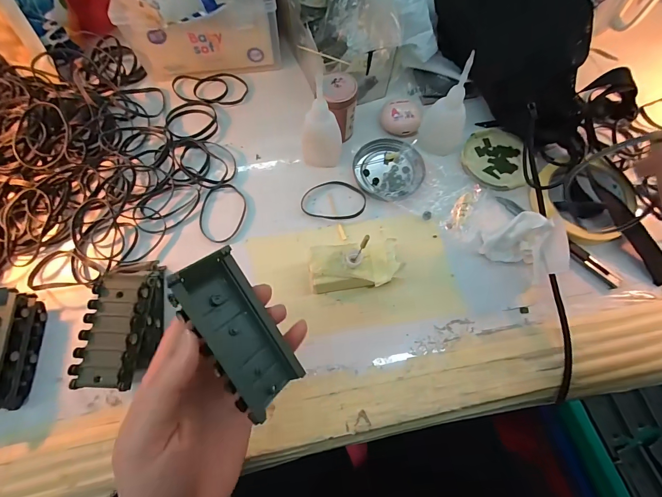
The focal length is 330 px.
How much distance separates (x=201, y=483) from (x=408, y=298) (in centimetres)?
21.8

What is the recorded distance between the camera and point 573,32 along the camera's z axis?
0.345 metres

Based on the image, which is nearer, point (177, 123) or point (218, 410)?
point (218, 410)

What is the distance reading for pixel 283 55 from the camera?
434 mm

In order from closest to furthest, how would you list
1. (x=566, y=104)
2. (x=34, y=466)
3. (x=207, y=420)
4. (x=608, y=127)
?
(x=207, y=420) < (x=34, y=466) < (x=566, y=104) < (x=608, y=127)

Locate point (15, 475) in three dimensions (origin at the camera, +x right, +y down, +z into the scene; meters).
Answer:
(-0.249, 0.179, 0.258)

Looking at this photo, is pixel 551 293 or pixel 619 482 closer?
pixel 551 293

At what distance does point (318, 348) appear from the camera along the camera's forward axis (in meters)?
0.300

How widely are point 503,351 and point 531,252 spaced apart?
0.099 meters

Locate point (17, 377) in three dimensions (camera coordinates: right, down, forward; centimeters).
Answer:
(-26.6, 10.9, 27.7)

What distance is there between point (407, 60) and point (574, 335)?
36.9 cm

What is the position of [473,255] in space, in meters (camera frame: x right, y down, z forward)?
(0.144, 0.008, 0.331)

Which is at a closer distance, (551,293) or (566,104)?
(551,293)

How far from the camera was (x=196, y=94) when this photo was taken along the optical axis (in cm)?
41.7

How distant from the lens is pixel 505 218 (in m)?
0.347

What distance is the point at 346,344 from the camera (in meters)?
0.302

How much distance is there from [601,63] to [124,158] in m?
0.612

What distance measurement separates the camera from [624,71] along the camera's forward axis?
37.2cm

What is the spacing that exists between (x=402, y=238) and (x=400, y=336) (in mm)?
99

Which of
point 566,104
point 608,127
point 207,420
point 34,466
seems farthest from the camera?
point 608,127

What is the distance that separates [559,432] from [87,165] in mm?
716

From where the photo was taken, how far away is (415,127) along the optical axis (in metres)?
0.381

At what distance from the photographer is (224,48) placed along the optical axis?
40.1 cm
